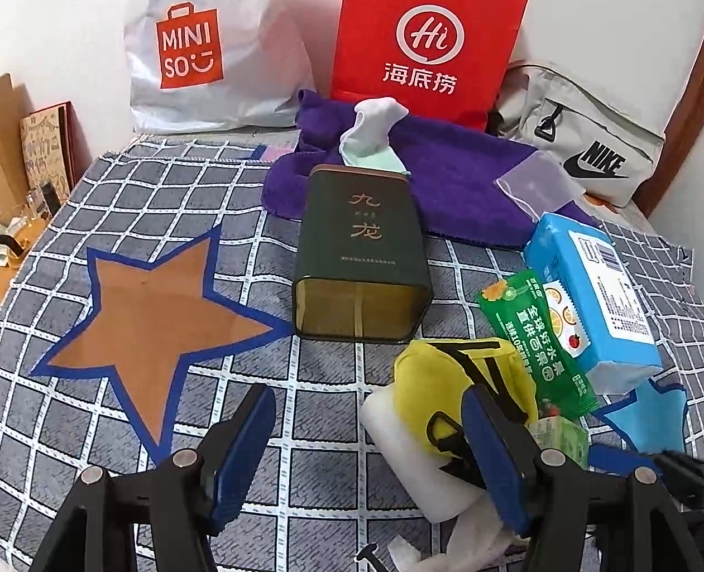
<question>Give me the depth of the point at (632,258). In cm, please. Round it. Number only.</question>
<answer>37</answer>
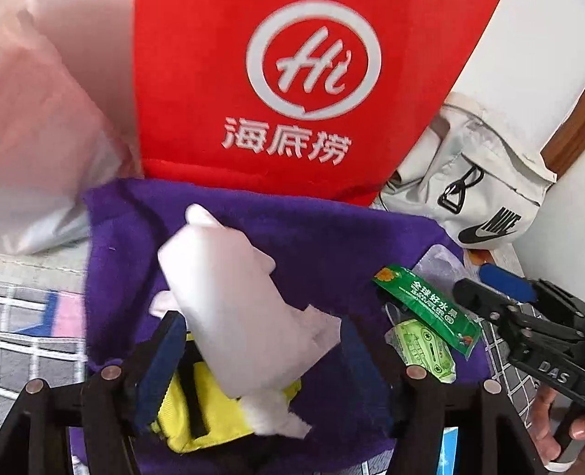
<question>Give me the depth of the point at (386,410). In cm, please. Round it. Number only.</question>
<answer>7</answer>
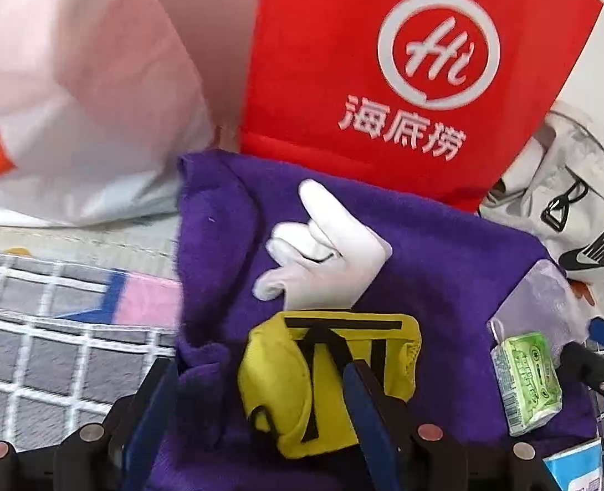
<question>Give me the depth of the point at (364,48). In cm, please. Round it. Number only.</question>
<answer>18</answer>
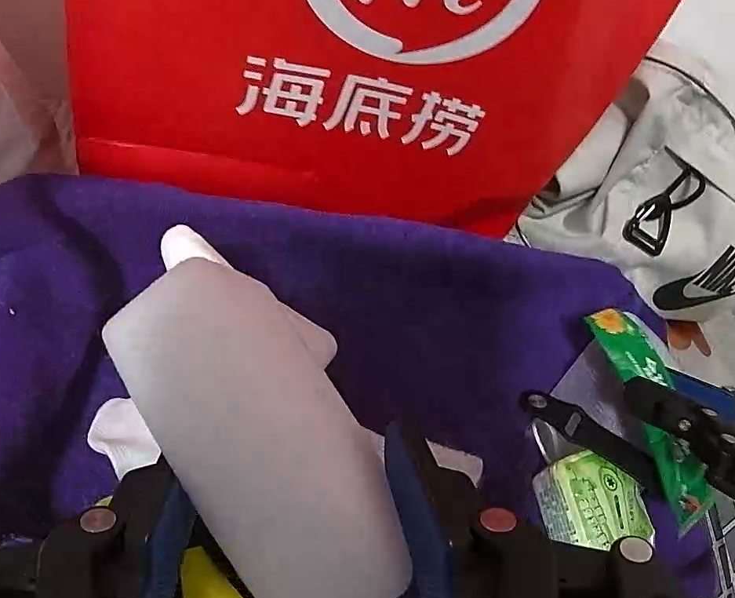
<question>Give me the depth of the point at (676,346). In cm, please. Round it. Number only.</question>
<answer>35</answer>
